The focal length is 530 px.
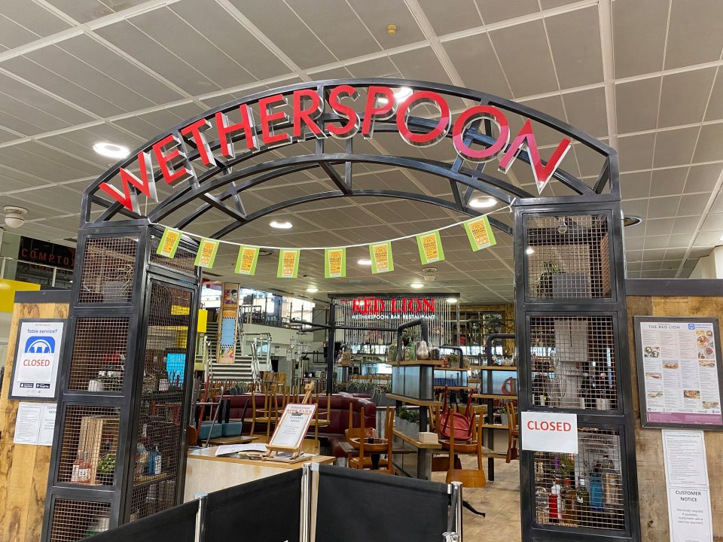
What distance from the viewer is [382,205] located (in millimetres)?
7715

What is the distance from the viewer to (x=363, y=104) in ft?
15.5

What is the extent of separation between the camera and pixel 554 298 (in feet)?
9.36

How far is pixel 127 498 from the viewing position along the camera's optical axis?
3352mm

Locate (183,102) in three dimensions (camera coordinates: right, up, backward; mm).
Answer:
(-1622, 1540, -4805)

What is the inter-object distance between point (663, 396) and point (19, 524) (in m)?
4.21

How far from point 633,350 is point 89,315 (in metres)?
3.38

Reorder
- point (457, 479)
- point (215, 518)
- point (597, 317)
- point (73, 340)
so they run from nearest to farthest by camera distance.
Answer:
point (215, 518)
point (597, 317)
point (73, 340)
point (457, 479)

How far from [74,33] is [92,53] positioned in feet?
0.79

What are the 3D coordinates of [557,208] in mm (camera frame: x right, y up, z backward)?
(1094, 346, -2941)

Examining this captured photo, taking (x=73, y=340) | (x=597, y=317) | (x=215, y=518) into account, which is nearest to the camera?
(x=215, y=518)

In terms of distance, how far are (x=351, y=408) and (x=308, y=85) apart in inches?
164

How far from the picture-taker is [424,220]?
845 cm

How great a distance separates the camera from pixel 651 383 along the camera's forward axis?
9.01 feet

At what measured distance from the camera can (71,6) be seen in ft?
11.8

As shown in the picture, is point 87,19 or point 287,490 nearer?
point 287,490

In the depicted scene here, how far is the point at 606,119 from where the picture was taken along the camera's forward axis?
4.81 metres

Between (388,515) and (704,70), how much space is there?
392cm

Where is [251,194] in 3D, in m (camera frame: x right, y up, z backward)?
(-1.51, 1.05, -7.22)

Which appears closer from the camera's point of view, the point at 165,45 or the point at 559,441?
the point at 559,441

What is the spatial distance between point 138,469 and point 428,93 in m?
3.16

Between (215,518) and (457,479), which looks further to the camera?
(457,479)

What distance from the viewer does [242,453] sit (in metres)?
4.32
